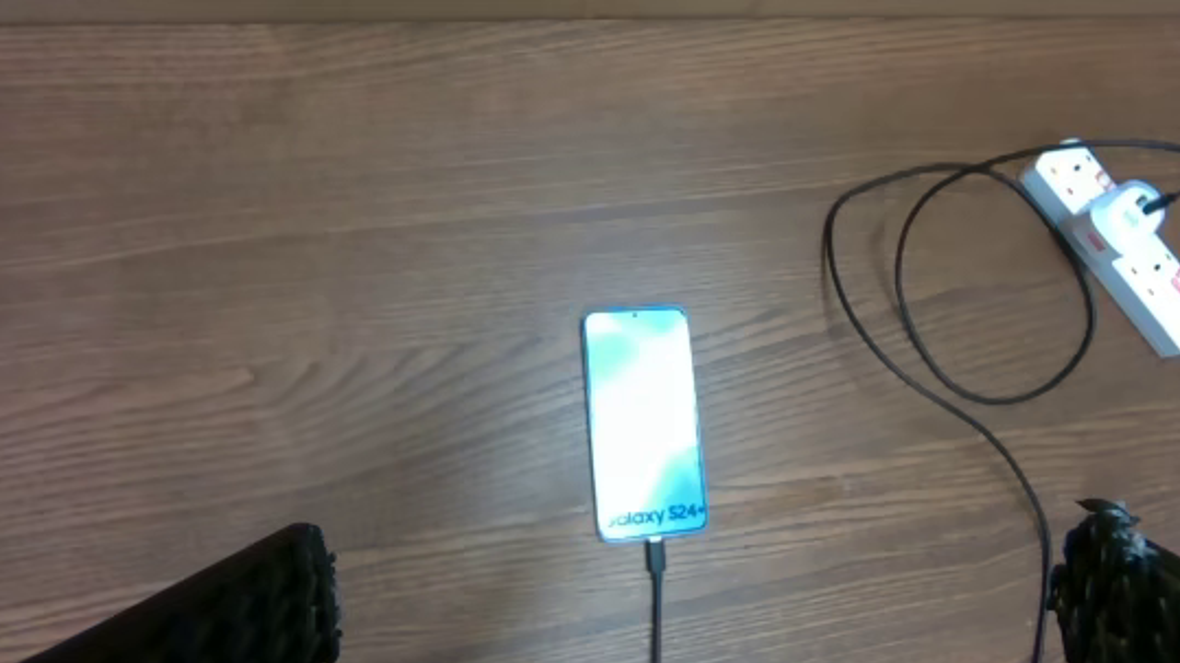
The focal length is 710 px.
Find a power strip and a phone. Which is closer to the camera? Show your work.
Power strip: at (1167, 307), depth ≈ 59.7 cm
Phone: at (638, 351), depth ≈ 50.7 cm
Depths: 50.7 < 59.7
Closer: phone
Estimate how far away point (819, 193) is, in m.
0.580
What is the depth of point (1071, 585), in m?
0.092
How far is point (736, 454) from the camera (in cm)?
51.3
